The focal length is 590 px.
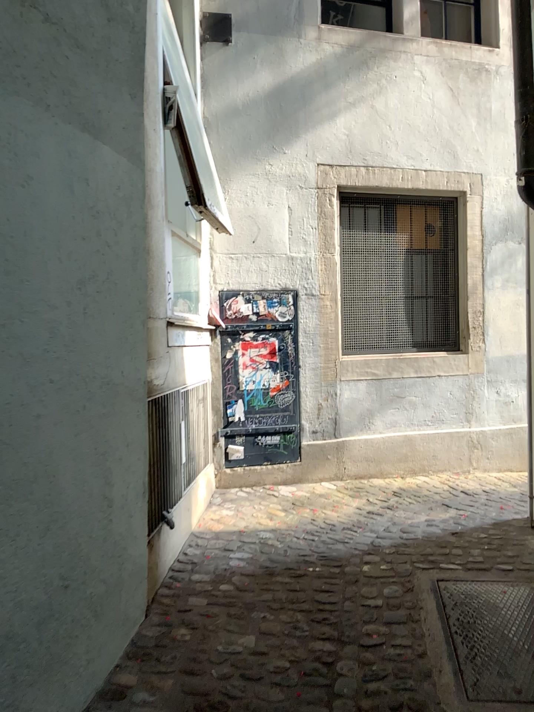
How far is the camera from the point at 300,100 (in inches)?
169

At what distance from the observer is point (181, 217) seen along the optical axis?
136 inches

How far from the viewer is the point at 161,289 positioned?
2910 mm

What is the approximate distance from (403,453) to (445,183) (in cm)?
213

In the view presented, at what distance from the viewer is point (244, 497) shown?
155 inches

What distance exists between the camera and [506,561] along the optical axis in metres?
2.94

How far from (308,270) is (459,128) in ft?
5.65

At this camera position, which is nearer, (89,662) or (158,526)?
(89,662)

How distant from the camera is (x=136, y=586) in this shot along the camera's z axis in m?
2.43

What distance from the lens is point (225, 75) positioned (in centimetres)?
416

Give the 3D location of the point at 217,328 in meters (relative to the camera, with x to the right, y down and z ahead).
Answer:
(-0.36, -0.18, 4.16)

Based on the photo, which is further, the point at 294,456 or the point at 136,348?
the point at 294,456

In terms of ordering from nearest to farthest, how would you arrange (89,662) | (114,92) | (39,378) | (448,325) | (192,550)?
(39,378), (89,662), (114,92), (192,550), (448,325)

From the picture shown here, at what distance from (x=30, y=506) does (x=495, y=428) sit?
3.97 metres

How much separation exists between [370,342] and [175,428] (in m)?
1.93

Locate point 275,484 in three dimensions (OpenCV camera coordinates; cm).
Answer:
(5, 92, 419)

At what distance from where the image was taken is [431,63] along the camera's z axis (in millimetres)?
4605

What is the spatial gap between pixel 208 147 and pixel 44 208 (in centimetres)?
254

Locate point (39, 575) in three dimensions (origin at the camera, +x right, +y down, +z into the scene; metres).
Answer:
(-0.67, 0.65, 1.73)

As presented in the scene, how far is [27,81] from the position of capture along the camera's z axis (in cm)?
171

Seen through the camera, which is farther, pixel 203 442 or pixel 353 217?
pixel 353 217

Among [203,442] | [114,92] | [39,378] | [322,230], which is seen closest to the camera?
[39,378]

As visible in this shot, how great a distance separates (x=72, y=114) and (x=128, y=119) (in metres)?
0.45
